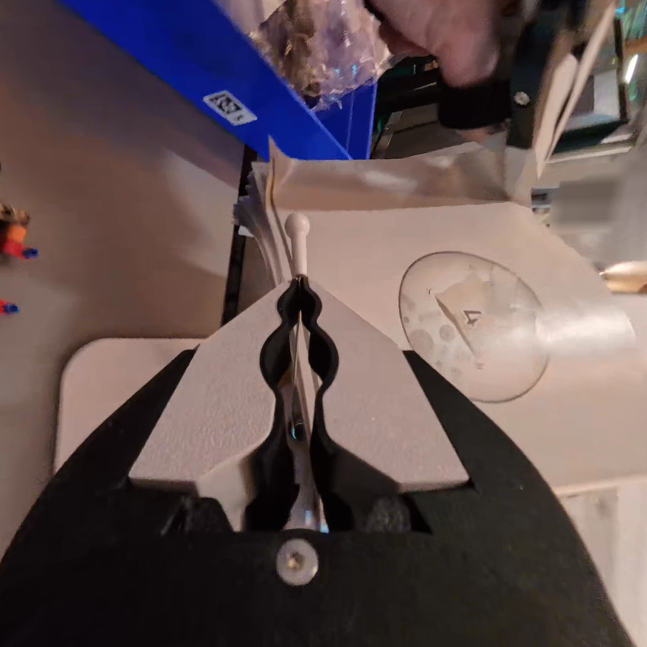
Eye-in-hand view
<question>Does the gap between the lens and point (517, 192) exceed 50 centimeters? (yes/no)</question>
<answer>no</answer>
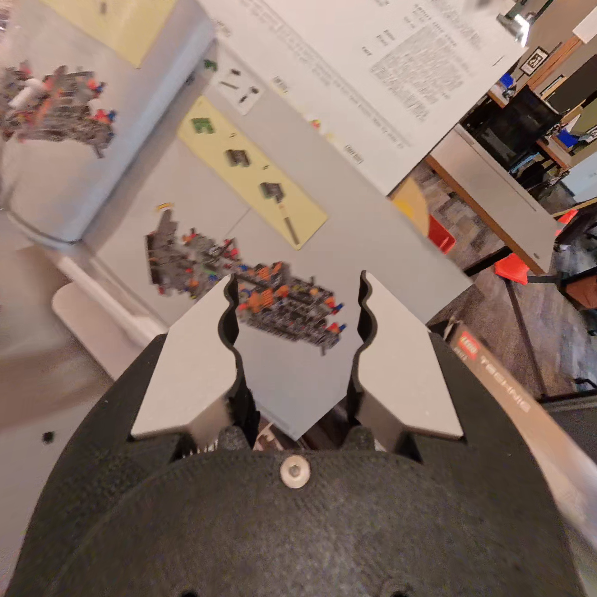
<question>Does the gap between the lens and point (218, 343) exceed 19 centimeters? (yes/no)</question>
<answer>no</answer>
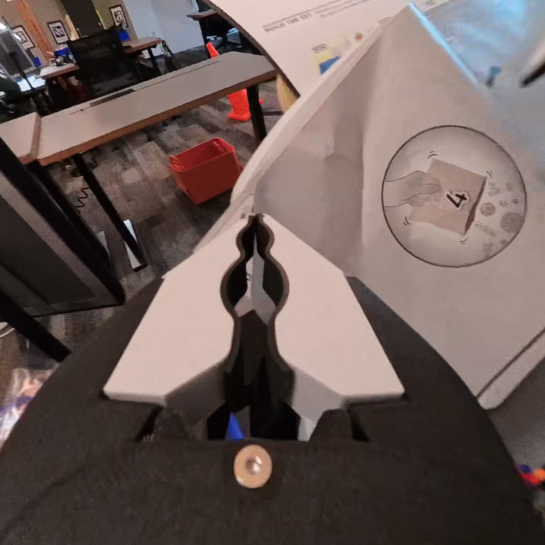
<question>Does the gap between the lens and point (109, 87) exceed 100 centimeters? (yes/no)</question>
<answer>yes</answer>
